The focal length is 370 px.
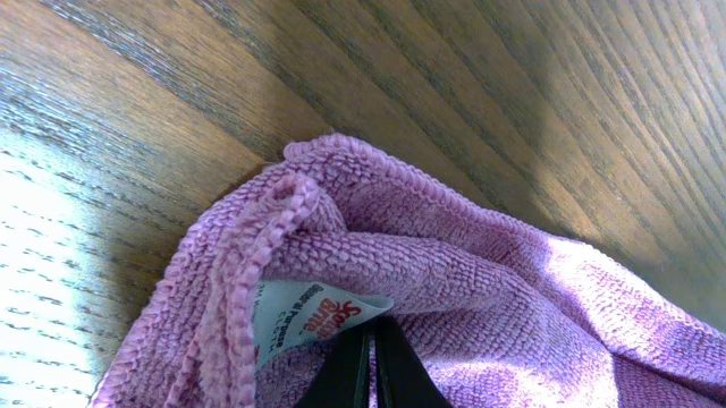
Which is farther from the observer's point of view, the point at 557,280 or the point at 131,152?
the point at 557,280

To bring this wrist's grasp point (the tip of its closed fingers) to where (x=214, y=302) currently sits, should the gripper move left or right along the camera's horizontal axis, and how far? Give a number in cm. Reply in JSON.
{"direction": "left", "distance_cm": 2.8}

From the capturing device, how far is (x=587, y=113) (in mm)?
119

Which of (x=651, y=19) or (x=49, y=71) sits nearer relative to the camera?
(x=49, y=71)

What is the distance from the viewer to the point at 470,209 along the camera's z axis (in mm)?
97

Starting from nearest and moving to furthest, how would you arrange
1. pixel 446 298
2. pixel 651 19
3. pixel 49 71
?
pixel 49 71, pixel 446 298, pixel 651 19

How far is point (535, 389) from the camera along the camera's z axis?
0.118 meters

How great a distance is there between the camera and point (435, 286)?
0.088 m

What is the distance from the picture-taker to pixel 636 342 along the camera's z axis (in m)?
0.134

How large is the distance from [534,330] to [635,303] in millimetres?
54

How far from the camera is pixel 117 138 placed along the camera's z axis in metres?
0.066

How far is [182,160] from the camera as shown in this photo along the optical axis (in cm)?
7.2

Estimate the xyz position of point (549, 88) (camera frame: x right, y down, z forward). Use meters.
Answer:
(0.055, -0.035, 0.109)

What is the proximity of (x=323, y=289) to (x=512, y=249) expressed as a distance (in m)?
0.061

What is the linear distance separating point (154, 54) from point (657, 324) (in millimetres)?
173

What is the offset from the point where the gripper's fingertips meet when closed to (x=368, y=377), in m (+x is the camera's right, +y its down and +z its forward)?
(0.001, 0.003, -0.018)

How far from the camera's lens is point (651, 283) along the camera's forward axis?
16.6cm

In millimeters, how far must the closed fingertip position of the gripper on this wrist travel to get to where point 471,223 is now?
41

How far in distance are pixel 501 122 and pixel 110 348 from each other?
109mm

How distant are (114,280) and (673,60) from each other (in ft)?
0.604

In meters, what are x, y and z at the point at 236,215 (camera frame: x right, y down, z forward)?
(-0.026, 0.002, 0.074)

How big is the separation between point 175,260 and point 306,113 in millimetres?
40

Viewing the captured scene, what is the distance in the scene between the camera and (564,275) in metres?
0.123

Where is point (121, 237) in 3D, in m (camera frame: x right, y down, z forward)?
(-0.047, 0.006, 0.070)

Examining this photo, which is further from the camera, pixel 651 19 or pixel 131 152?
pixel 651 19

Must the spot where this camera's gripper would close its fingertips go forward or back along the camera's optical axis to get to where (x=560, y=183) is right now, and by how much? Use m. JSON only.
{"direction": "forward", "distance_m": 0.027}

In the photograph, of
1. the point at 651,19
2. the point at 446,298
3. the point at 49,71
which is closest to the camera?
the point at 49,71
